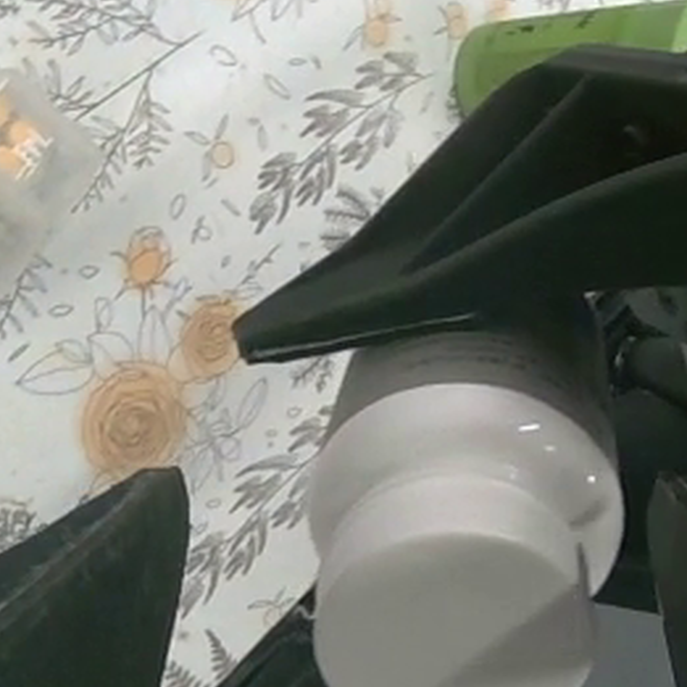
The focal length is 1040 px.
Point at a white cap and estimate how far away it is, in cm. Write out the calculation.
Location: (456, 611)
Opposite edges: (317, 609), (590, 609)
Span in pixels = 590 - 317 = 273 px
Actual span ~ 3.7 cm
Depth = focal length * actual span / span in pixels = 1040 * 3.7 / 273 = 14.1 cm
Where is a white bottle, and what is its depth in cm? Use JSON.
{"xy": [461, 493], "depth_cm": 13.9}
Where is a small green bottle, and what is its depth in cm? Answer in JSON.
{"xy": [496, 48], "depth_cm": 42.6}
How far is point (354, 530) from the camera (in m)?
0.14
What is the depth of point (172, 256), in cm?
35.2
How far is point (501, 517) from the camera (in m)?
0.14
